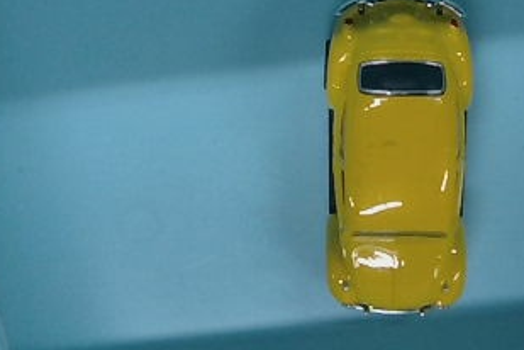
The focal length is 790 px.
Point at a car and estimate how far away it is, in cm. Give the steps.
Position in the image: (397, 53)
Endpoints: (329, 152), (465, 152)
Size in the image = 465 - 329 = 136 px
Real size ≈ 4.1 cm
Depth = focal length · real size / size in the image = 790 · 4.1 / 136 = 23.8 cm
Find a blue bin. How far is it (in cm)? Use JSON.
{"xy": [58, 101], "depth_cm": 27.3}
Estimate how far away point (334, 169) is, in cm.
24.4
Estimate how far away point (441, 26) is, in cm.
23.7
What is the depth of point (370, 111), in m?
0.234
